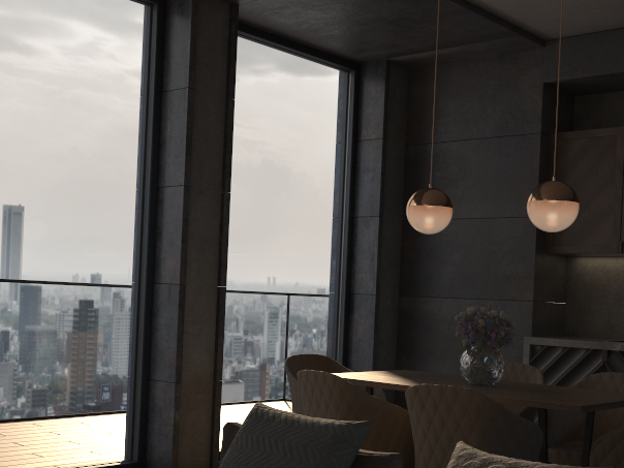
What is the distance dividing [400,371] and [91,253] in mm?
1956

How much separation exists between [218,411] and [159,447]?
1.43 feet

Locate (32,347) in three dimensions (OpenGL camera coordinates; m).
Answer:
(-1.57, -0.64, -5.15)

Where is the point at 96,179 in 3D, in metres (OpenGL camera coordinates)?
(-1.28, 0.32, -5.49)

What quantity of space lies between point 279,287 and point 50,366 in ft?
6.27

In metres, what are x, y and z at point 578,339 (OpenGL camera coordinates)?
(1.84, -0.73, -6.24)

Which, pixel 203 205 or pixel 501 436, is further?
pixel 203 205

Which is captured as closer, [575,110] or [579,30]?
[579,30]

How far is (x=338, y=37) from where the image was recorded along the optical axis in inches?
259

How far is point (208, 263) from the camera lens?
577 cm

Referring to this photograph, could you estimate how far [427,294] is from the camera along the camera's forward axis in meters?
7.04

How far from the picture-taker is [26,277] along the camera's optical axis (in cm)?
514

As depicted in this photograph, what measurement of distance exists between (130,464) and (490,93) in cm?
368

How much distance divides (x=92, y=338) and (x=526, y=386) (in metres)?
2.58

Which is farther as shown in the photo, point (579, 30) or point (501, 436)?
point (579, 30)

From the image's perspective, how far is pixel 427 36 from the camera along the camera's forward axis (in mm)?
6437

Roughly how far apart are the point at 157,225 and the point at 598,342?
296cm

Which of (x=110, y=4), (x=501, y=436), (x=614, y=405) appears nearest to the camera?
(x=501, y=436)

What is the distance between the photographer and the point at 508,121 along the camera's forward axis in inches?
263

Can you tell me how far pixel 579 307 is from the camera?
22.0ft

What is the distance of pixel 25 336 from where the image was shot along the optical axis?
5.12 metres

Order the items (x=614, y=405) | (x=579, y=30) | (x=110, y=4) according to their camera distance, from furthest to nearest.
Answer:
(x=579, y=30) > (x=110, y=4) > (x=614, y=405)

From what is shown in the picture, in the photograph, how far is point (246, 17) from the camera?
245 inches
